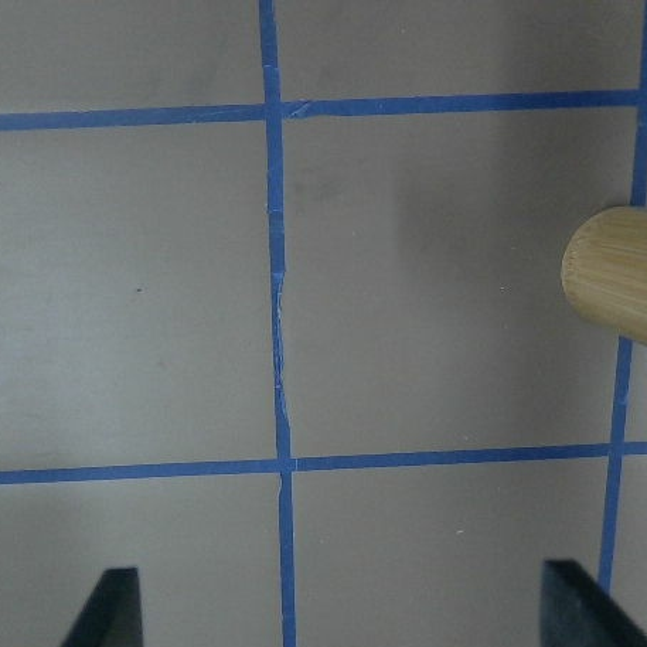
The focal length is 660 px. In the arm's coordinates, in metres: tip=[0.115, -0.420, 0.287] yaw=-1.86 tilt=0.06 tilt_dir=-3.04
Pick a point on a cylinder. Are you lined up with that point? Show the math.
Cylinder: at (629, 262)
Spot straight below the gripper: (295, 353)
Offset right in the picture ≈ 0.183 m
Offset up in the picture ≈ 0.063 m
Picture right, in the arm's axes = (cos(yaw), sin(yaw)) = (cos(-1.86), sin(-1.86)) = (-0.285, -0.958)
Picture up, in the arm's axes = (-sin(yaw), cos(yaw)) = (0.958, -0.285)
Move = offset right · picture right + offset up · picture up = 0.183 · (-0.285, -0.958) + 0.063 · (0.958, -0.285) = (0.008, -0.193) m
Target = tip + move = (0.115, -0.420) + (0.008, -0.193) = (0.123, -0.613) m
Distance to move = √(0.008² + (-0.193)²) = 0.193 m
Lined up (within 0.02 m)? 0.193 ≥ 0.02, so no
